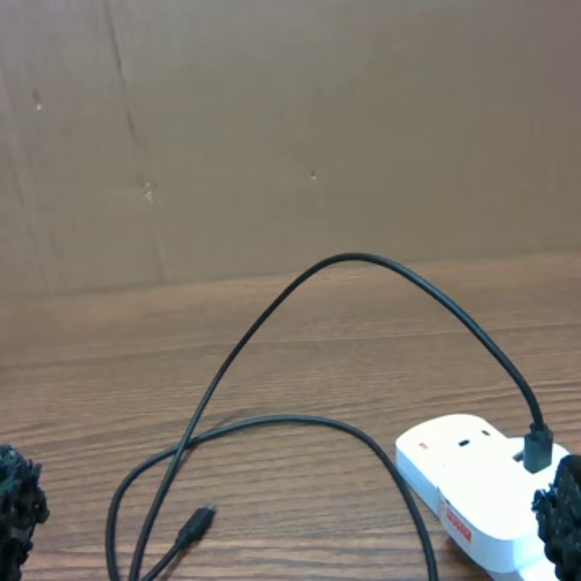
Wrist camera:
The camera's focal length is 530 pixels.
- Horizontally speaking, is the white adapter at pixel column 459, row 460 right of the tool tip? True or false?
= true
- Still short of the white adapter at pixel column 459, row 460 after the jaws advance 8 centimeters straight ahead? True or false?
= true
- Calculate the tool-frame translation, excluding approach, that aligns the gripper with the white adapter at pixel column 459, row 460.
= 8.7 centimeters right, 13.4 centimeters down
